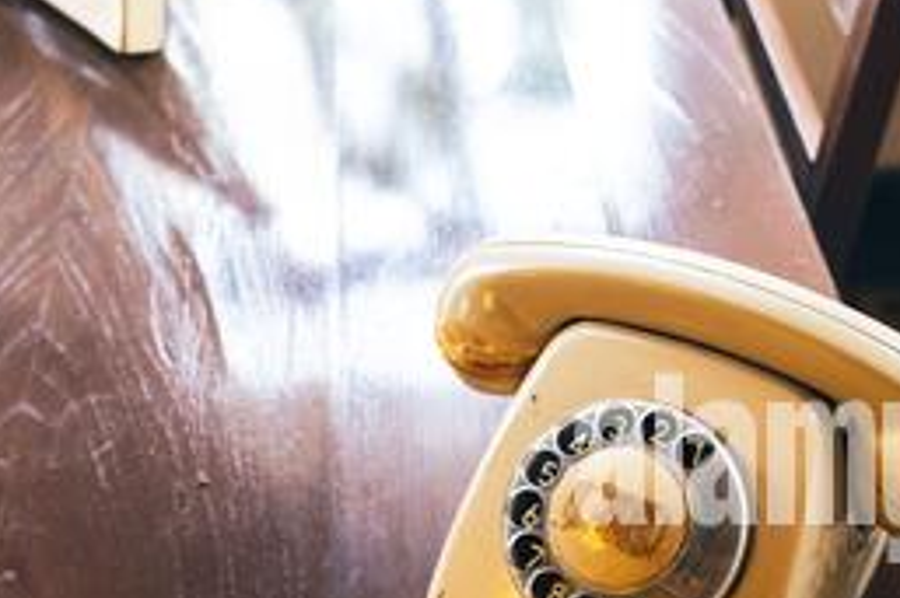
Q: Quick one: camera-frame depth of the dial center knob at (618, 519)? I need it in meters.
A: roughly 0.733 m
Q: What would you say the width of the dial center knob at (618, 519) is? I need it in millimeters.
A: roughly 48 mm
